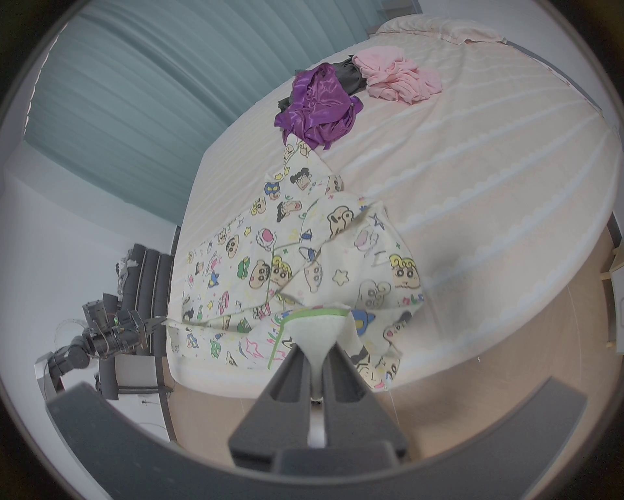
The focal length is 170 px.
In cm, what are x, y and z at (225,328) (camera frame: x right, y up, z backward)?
(-17.4, -15.6, -29.9)

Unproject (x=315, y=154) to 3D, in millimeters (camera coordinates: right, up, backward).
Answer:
(7, 193, -313)

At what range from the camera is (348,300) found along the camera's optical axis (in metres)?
0.209

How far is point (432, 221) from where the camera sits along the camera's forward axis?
0.188m

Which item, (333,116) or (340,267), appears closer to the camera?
(340,267)

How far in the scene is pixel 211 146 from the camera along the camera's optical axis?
3.407 ft

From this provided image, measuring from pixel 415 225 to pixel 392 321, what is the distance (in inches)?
4.92

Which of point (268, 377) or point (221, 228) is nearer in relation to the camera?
point (268, 377)

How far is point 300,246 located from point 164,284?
215.5cm

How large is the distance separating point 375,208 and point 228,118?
1630 mm

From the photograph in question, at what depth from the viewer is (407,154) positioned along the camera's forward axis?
23.4 centimetres

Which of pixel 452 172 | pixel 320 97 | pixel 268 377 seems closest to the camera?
pixel 452 172

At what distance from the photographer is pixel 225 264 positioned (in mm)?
377

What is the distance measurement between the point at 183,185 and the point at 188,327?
193.4 cm

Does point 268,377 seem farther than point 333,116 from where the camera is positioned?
No

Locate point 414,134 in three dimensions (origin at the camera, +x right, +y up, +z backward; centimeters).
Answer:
(18.4, 20.6, -23.6)

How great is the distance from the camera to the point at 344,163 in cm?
29.9

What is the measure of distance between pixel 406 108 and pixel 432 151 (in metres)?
0.154

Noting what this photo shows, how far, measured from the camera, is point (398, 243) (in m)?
0.198

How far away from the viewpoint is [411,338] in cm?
16.1

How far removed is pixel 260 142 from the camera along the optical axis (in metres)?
0.537

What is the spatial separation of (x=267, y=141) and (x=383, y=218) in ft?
1.697

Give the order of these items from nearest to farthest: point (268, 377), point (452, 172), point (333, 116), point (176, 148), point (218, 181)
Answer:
point (452, 172)
point (268, 377)
point (333, 116)
point (218, 181)
point (176, 148)
